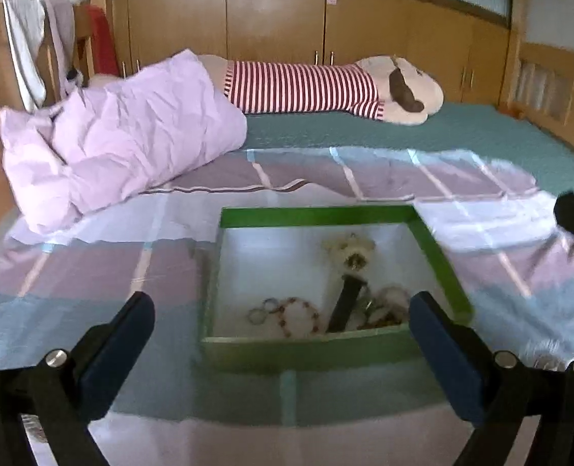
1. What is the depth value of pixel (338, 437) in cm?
24.8cm.
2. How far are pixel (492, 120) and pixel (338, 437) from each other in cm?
137.1cm.
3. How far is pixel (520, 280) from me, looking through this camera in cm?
39.2cm.
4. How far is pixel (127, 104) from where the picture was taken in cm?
54.9cm.
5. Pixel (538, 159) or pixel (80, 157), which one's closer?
Pixel (80, 157).
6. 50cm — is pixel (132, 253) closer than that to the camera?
Yes.
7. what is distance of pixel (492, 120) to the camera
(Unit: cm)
108.7cm.
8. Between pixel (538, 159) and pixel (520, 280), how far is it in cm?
71.1cm.
